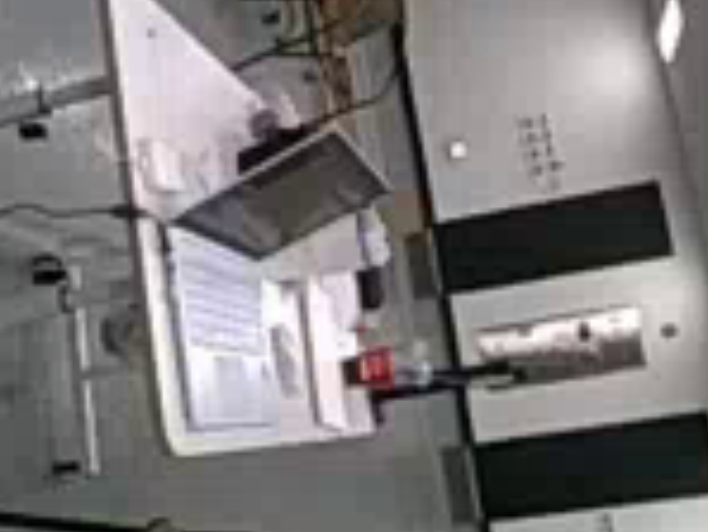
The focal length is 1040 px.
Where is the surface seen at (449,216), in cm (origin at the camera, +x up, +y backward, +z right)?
(44.8, -906.4, 80.5)

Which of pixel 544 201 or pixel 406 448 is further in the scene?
pixel 544 201

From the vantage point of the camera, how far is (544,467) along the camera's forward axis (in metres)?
9.711

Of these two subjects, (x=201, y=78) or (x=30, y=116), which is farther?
(x=201, y=78)

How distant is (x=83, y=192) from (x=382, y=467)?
12.965 ft

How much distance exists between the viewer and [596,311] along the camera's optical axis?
9163mm

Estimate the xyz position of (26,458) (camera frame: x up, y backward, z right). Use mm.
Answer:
(-409, -2183, -703)

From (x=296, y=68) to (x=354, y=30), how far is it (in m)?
0.743

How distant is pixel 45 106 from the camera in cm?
130.8

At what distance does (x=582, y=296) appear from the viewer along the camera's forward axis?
9.141 m

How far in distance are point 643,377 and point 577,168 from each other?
6.668 ft

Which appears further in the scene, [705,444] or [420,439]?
[705,444]

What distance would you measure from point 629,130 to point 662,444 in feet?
9.366

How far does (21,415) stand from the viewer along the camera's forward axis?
7.206 ft

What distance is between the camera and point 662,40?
8.639 meters

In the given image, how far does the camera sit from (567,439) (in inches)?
380.80

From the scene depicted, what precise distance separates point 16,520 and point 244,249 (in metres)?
0.762

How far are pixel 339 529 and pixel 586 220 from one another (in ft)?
15.852

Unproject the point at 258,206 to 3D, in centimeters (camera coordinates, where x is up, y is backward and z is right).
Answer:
(7.7, -130.0, -12.2)

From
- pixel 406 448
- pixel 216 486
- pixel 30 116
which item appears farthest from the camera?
pixel 406 448

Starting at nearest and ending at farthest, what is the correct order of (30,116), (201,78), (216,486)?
1. (30,116)
2. (201,78)
3. (216,486)

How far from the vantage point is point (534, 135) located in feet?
29.092

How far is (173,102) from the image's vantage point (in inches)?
52.92
